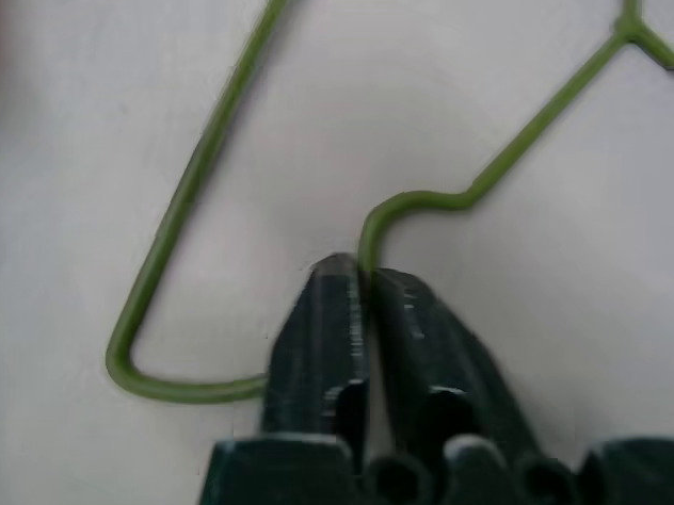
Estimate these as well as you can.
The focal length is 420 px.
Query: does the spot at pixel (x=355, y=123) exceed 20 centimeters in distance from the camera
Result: Nope.
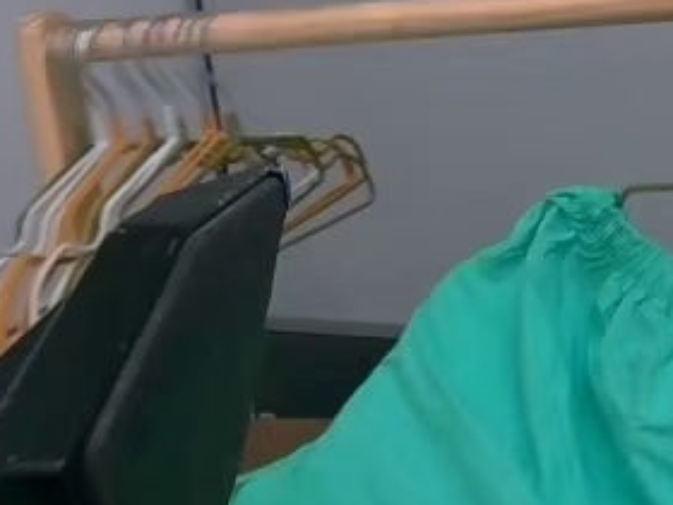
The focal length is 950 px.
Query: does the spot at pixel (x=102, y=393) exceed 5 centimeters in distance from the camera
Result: Yep.
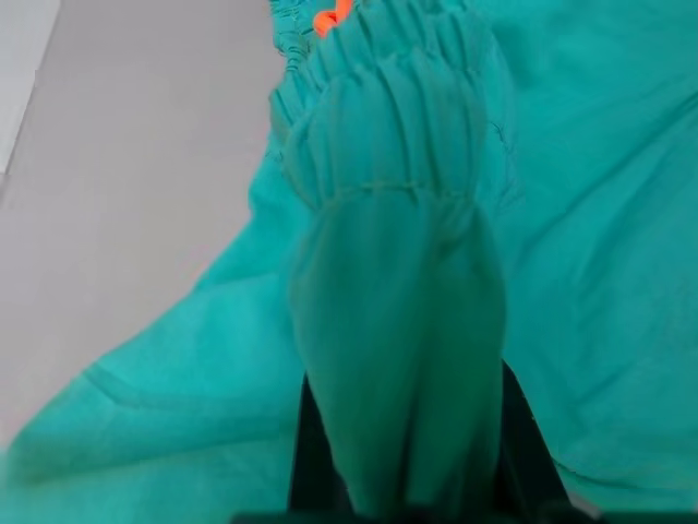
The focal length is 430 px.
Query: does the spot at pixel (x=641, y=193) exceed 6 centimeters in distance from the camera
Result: Yep.
